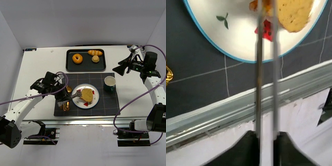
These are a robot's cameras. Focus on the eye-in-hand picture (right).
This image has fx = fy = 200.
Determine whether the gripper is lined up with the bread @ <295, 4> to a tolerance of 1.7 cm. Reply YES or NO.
NO
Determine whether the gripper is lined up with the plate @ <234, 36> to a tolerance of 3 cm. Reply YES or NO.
NO
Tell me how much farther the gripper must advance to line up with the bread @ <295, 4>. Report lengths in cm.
15
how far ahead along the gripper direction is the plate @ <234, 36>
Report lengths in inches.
5
